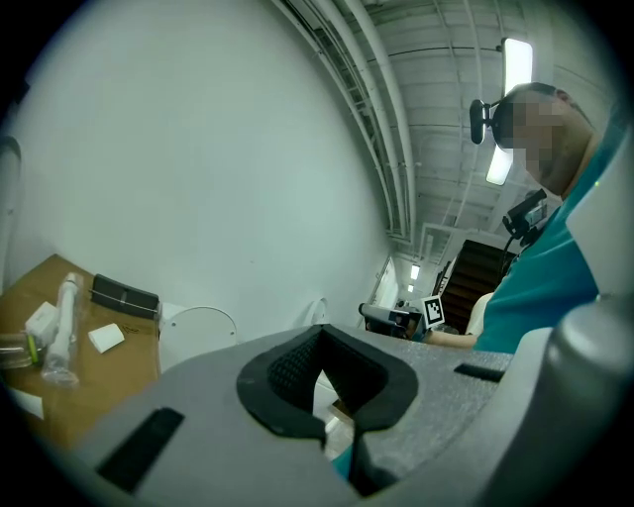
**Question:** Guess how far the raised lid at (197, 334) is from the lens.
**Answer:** 49.8 centimetres

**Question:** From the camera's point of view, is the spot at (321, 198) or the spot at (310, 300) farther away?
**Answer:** The spot at (310, 300)

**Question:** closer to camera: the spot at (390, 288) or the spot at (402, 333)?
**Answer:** The spot at (402, 333)

